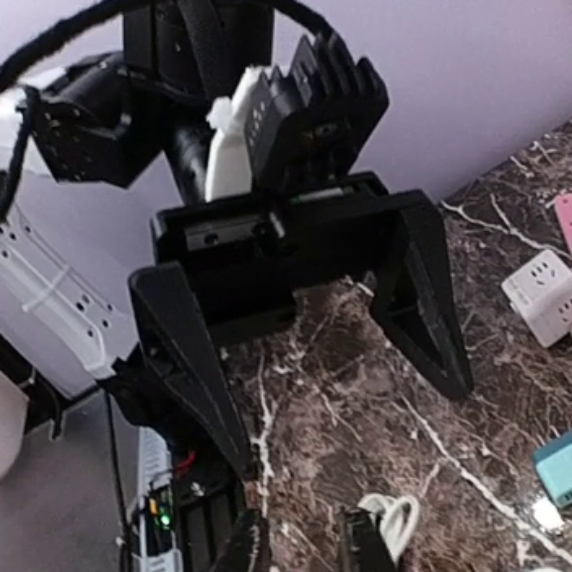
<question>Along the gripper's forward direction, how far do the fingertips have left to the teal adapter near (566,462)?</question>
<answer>18.6 centimeters.</answer>
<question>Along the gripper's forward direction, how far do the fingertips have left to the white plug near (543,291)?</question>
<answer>31.9 centimeters.</answer>
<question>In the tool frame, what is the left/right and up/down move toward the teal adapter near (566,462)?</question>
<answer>Right by 18.6 centimeters, then down by 20.0 centimeters.</answer>
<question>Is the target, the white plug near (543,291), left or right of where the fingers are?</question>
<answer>Right.</answer>
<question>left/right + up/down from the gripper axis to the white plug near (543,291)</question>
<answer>Right by 20.0 centimeters, then down by 13.5 centimeters.</answer>
